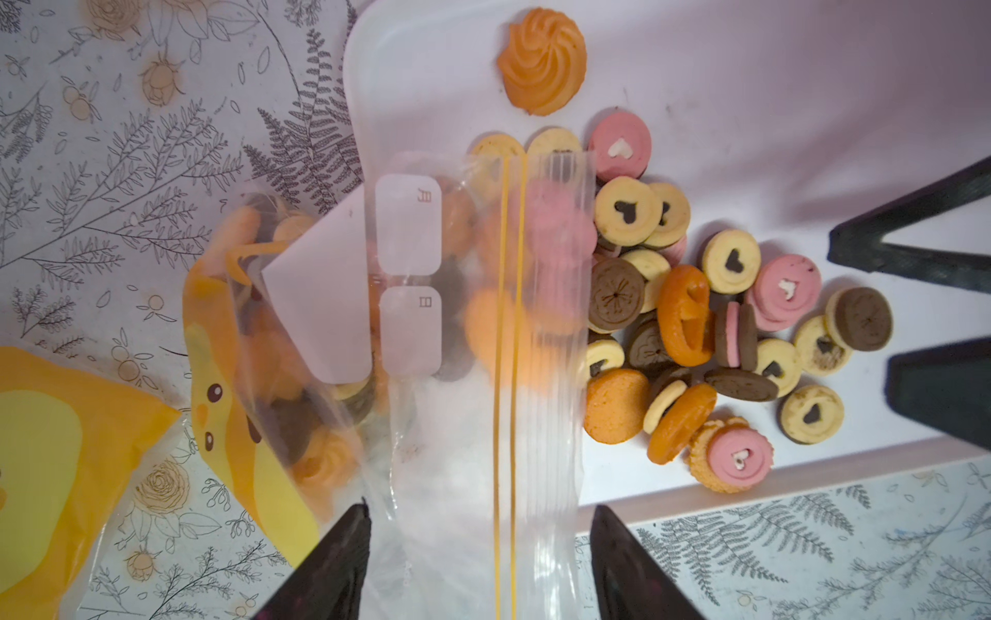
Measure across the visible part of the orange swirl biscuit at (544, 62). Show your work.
Physical size ≈ 4.0 cm
Endpoints: (505, 48), (584, 77)
Size in the image = √((584 − 505)² + (77 − 48)²) = 84 px
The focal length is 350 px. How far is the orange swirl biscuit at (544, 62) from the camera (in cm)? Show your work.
Distance = focal length × physical size / size in the image = 350 × 4.0 / 84 = 16.7 cm
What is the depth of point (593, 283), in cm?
16.3
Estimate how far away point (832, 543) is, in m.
0.207
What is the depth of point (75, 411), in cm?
17.2
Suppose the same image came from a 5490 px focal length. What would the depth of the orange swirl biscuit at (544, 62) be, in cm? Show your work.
Distance = focal length × physical size / size in the image = 5490 × 4.0 / 84 = 261.4 cm
